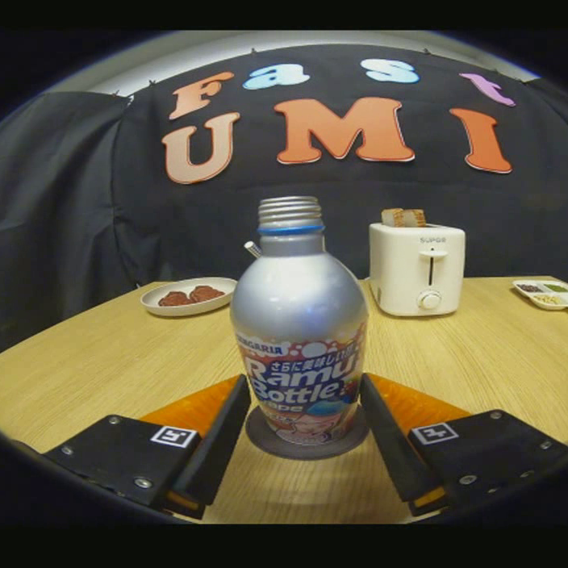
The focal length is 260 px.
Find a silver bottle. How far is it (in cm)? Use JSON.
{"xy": [298, 300], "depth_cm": 10.2}
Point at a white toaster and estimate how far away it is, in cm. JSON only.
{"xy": [415, 276], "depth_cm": 37.3}
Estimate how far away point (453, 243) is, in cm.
34.5
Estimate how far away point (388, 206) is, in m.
0.670
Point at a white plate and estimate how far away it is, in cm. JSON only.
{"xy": [222, 284], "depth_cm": 63.3}
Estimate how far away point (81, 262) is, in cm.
87.8
